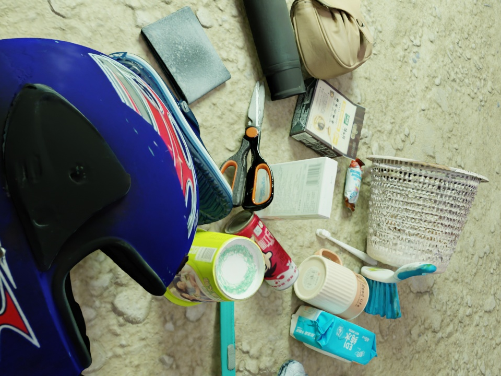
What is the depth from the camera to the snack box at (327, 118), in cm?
86.0
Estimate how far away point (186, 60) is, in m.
0.683
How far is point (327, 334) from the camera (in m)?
0.768
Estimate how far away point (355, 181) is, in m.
0.900
